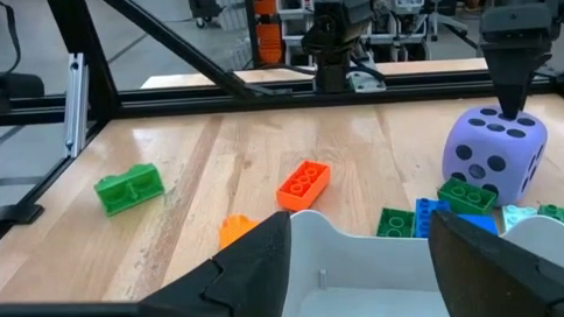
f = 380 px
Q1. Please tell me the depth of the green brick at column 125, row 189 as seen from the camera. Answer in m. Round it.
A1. 0.40 metres.

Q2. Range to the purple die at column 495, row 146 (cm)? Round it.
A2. 35 centimetres.

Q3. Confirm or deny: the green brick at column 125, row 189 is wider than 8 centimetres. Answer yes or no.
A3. No.

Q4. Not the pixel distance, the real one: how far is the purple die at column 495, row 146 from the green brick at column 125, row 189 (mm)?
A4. 381 millimetres.

